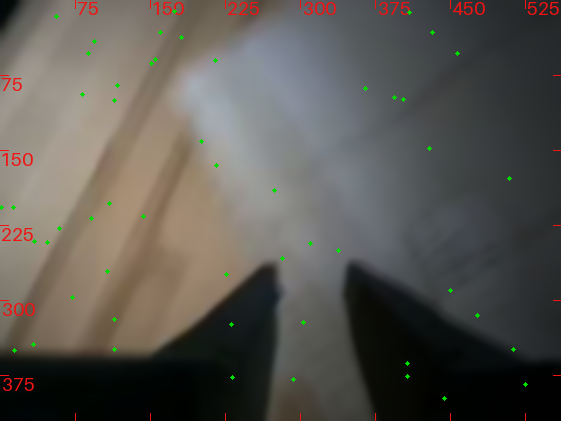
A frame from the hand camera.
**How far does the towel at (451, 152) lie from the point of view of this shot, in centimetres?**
21.0

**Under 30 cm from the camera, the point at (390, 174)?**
Yes

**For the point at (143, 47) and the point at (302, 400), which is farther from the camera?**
point at (143, 47)

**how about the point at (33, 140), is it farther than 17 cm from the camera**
Yes

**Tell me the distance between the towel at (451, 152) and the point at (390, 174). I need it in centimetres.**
3.5

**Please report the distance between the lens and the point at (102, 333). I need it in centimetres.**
21.4

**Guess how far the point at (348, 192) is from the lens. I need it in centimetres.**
21.5

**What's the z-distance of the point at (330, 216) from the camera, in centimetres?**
21.2

